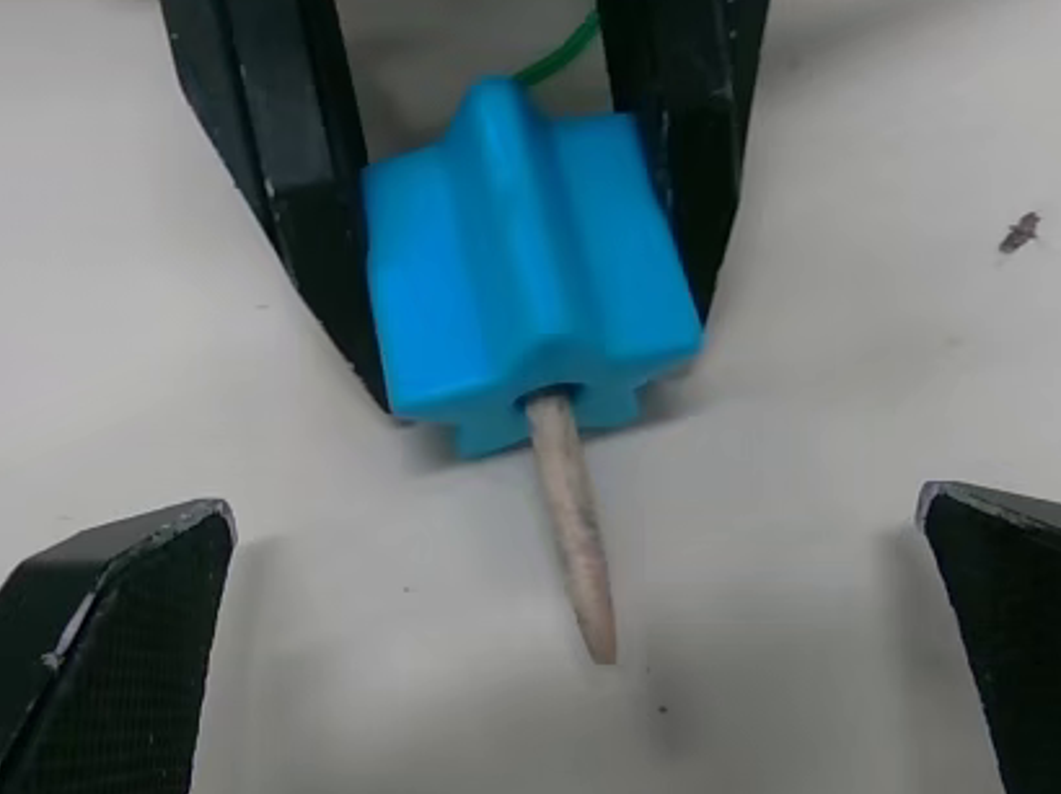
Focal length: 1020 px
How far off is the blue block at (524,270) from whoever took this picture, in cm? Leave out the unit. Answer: 9.5
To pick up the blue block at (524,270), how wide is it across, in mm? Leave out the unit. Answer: 31
